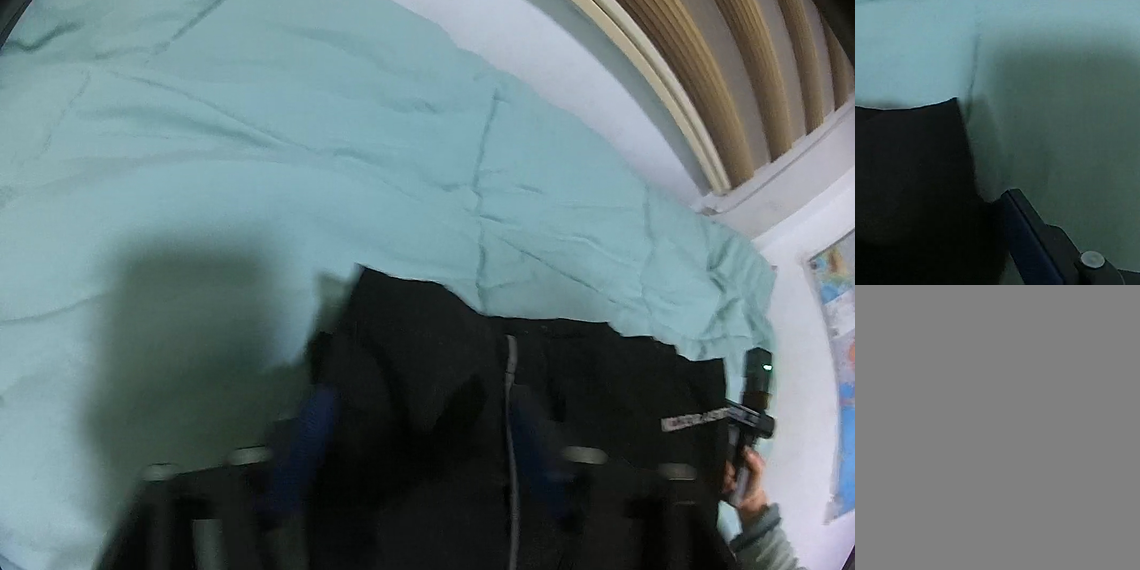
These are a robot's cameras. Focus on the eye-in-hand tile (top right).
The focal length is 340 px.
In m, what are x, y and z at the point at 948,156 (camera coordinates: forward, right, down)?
(0.121, -0.018, 0.005)

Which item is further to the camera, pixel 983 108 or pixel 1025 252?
pixel 983 108

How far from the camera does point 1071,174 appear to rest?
12.0 cm

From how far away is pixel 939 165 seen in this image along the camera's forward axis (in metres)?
0.12

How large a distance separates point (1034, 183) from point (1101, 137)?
30 millimetres

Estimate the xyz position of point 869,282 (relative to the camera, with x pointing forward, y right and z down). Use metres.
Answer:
(0.105, -0.041, 0.050)

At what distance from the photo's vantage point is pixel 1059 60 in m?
0.13

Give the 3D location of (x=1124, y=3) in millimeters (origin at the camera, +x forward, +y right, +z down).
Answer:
(130, 58, -55)

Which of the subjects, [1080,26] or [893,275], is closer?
[893,275]

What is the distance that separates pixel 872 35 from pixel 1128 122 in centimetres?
11.8

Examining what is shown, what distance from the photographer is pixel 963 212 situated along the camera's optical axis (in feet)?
0.38

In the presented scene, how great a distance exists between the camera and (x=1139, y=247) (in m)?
0.11

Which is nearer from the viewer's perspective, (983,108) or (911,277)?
(911,277)

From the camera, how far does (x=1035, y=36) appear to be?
134mm

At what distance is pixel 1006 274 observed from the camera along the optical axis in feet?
0.40

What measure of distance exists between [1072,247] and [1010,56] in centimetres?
7.9

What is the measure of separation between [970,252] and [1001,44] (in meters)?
0.08

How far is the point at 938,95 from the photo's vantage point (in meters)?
0.13

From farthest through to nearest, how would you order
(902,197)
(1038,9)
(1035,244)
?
(1038,9) > (902,197) > (1035,244)

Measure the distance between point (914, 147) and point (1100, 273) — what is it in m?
0.08

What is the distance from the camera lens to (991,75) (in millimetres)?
132

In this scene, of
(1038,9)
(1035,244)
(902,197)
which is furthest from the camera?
(1038,9)
